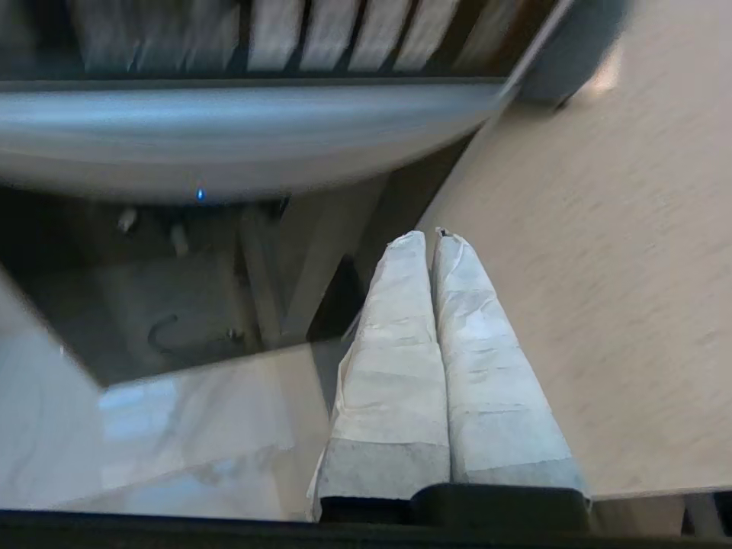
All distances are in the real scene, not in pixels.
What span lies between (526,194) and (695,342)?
0.116 metres

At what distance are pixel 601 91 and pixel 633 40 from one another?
0.94 inches

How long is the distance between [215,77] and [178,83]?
1.5 centimetres

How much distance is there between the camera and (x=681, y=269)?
0.665 ft

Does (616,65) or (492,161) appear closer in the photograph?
(616,65)

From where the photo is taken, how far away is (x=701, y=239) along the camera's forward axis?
19.3cm

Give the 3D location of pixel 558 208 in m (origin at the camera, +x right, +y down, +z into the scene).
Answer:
(0.102, -0.035, 0.259)

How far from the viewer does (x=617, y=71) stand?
0.698 ft

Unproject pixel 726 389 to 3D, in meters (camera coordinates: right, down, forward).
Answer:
(0.147, 0.047, 0.194)

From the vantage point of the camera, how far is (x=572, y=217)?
0.251 meters

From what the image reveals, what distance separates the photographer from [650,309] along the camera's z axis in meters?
0.220

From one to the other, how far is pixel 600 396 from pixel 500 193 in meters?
0.129

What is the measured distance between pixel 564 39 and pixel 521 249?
0.375 feet

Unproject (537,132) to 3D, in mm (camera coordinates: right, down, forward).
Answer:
(92, -76, 261)

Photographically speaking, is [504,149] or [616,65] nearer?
[616,65]

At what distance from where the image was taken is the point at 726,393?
19.4 cm

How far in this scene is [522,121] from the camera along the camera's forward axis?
0.270 metres

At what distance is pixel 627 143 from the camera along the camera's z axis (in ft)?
0.706

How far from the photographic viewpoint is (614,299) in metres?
0.236

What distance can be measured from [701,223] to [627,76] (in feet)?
0.232
